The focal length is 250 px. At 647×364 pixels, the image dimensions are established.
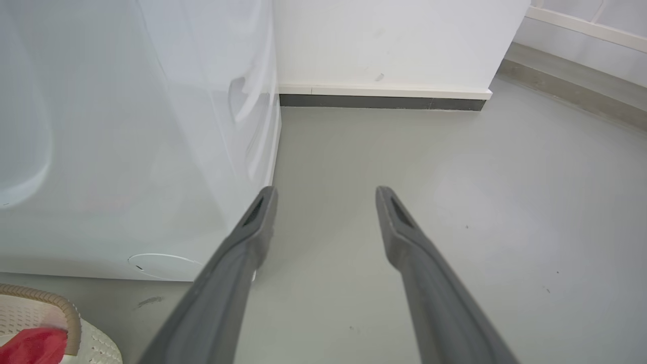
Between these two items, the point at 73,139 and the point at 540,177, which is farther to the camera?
the point at 540,177

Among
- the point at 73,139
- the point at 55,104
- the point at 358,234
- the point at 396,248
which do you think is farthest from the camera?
the point at 358,234

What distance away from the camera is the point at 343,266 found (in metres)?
0.466

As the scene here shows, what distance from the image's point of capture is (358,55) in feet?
2.337

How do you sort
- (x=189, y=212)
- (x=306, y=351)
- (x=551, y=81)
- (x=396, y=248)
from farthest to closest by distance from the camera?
(x=551, y=81) → (x=306, y=351) → (x=189, y=212) → (x=396, y=248)

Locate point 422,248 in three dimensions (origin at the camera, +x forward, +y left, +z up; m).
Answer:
(0.078, -0.032, -0.022)

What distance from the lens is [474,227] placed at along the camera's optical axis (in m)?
0.530

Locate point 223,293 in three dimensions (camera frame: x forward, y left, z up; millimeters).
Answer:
(65, 26, -30)

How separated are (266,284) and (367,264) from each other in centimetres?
19.0

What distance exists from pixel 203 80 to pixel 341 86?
63.6 cm

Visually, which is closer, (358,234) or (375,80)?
(358,234)

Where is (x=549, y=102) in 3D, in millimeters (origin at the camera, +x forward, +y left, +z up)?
(903, -865, 290)

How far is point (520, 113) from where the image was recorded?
0.844m

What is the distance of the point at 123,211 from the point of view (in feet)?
0.827

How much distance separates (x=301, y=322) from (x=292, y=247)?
0.445ft

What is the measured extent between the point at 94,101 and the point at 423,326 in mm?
219

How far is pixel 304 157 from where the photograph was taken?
2.195 feet

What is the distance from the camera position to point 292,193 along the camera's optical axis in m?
0.585

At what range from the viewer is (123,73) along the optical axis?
14.5 centimetres

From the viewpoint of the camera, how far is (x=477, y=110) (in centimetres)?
83.9

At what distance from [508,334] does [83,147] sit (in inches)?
23.58

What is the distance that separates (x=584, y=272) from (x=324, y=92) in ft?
2.502

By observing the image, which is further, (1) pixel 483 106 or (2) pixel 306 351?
(1) pixel 483 106
